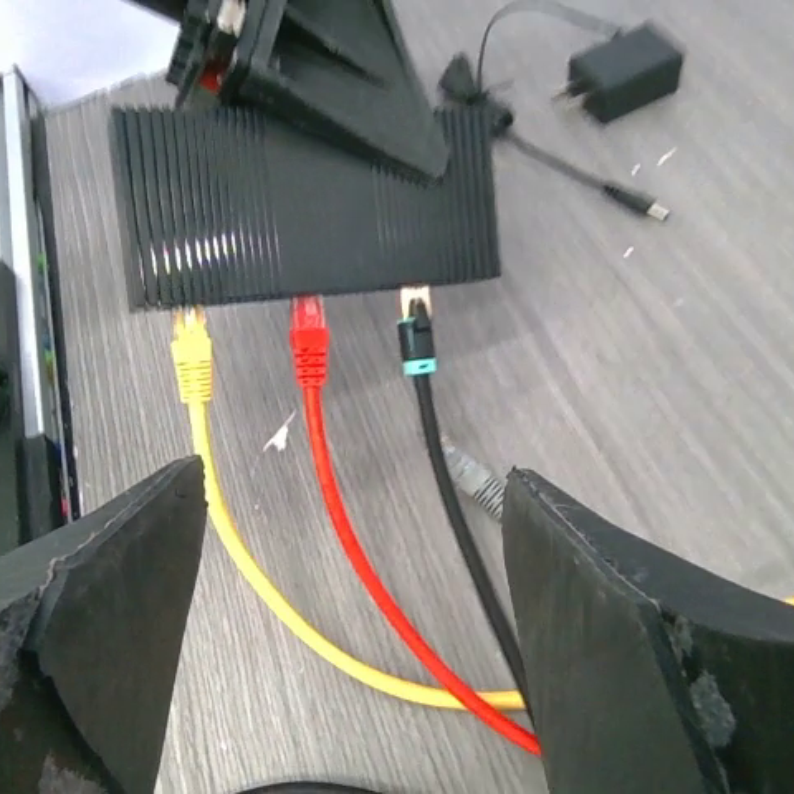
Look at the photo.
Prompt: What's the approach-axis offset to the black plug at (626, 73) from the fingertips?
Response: ~11 in

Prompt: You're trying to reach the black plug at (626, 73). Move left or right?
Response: right

